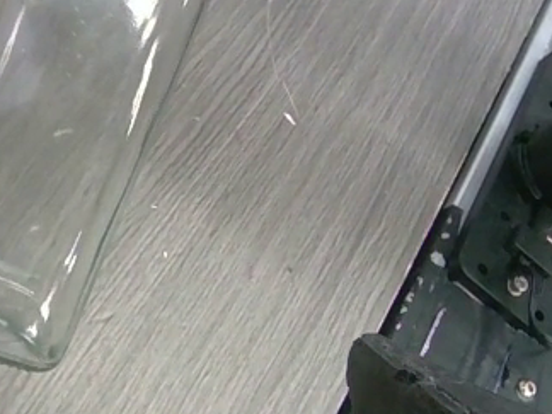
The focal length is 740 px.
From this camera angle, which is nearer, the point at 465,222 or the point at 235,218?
the point at 235,218

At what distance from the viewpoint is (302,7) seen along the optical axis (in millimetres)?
439

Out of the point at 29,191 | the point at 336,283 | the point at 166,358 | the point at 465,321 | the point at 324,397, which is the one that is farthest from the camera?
the point at 465,321

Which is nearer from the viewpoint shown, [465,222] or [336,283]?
[336,283]

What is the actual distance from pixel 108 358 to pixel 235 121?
5.66 inches

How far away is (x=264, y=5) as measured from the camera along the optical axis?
42.4cm

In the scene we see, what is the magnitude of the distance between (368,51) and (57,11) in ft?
0.944

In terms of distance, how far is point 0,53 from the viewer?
18.1cm

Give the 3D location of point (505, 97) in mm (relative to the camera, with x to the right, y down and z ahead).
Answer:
(137, -66, 491)

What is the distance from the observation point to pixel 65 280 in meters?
0.189

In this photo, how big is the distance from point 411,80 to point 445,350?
16.2 centimetres

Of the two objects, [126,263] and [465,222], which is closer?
[126,263]

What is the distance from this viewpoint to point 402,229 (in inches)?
16.03

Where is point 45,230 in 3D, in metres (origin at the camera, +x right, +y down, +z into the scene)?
(-0.061, 0.006, 0.187)

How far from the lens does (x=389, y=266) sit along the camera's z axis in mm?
392

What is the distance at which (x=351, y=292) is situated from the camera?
374 mm

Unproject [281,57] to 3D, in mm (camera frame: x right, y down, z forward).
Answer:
(1, -81, 416)

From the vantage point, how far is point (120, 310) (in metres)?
0.309

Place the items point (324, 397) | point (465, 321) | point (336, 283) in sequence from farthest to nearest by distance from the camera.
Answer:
point (465, 321) > point (336, 283) > point (324, 397)

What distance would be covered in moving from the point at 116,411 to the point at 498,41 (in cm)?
35.5

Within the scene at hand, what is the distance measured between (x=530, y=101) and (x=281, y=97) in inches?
6.69

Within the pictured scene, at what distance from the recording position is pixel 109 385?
0.294 meters

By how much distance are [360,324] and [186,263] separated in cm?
9.3
